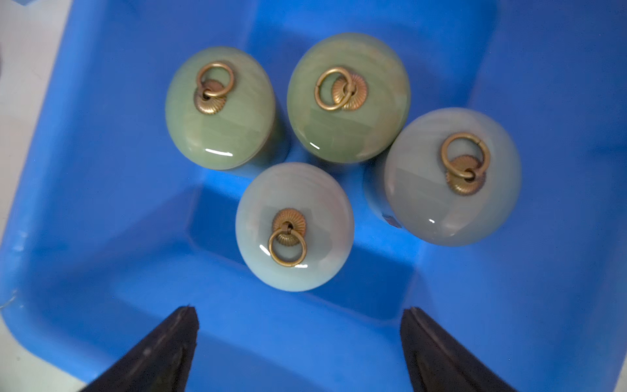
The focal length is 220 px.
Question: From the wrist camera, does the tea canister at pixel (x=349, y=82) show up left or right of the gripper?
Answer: Going by the photo, right.

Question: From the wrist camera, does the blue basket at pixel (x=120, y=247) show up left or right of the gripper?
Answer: Going by the photo, left.

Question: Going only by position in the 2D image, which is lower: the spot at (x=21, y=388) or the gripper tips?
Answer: In the 2D image, the spot at (x=21, y=388) appears lower than the gripper tips.

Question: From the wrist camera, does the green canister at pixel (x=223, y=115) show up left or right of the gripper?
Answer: Going by the photo, left.

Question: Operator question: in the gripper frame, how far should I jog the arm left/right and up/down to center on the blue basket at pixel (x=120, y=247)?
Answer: Go 15.0 centimetres to the left and 2.6 centimetres down.

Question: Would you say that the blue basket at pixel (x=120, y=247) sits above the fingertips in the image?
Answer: Yes.

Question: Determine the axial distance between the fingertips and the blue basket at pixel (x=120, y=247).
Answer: Approximately 7.8 centimetres.

